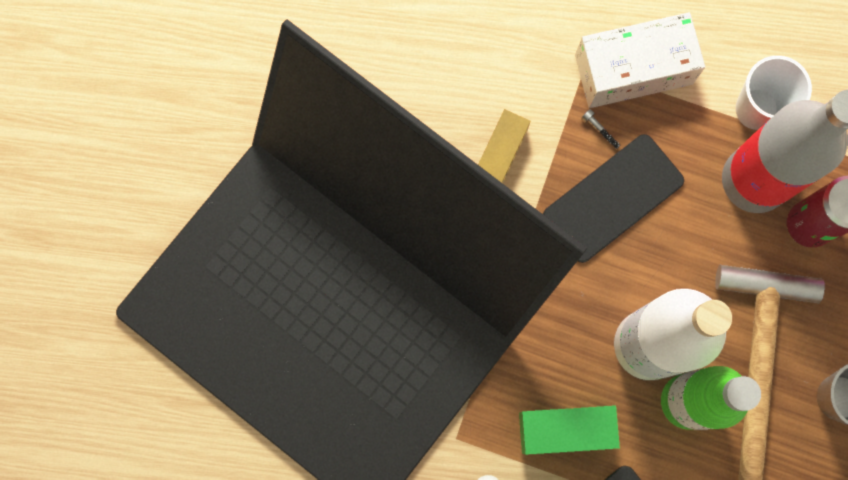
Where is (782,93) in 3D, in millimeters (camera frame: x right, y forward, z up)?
(391, 1346, 160)

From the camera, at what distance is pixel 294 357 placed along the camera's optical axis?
131.5cm

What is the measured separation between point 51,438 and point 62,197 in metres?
0.261

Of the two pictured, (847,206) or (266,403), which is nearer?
(847,206)

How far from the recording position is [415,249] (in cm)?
129.8

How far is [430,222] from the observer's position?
1.246 metres

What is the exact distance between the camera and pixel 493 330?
1316mm

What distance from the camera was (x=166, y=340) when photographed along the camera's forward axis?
1318 mm

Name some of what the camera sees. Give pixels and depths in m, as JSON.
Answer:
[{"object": "hammer", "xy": [763, 346], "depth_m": 1.303}]

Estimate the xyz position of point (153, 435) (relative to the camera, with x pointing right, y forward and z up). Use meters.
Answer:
(-0.288, 1.314, -0.208)

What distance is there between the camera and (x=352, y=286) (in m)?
1.326

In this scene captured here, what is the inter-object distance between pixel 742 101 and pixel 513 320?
0.342 metres

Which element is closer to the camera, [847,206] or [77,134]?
[847,206]

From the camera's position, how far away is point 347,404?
130.7 centimetres

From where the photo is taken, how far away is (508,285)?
1239 millimetres

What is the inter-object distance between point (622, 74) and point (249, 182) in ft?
1.372

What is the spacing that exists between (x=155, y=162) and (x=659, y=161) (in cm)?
55.5
